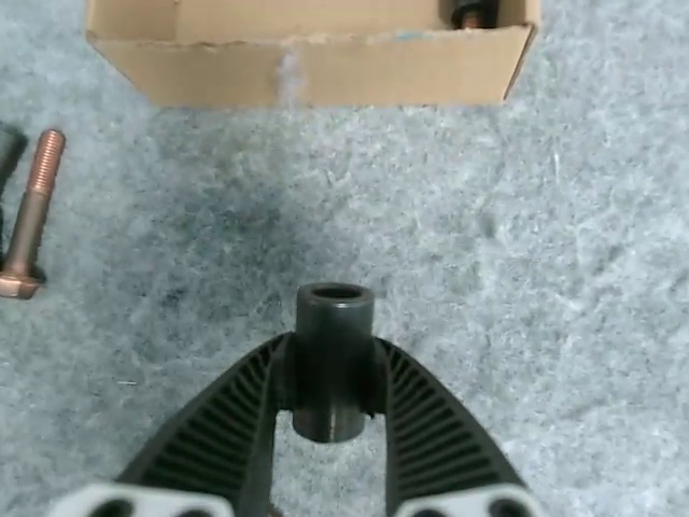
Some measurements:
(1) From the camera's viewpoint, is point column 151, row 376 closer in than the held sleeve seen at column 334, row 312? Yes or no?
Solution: no
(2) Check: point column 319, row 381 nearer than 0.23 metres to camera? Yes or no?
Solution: yes
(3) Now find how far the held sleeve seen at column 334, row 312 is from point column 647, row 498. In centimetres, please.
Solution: 14.2 centimetres
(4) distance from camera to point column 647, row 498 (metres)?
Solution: 0.172 metres
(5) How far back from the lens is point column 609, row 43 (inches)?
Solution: 7.9 inches
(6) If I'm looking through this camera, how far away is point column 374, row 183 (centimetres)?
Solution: 20.1 centimetres
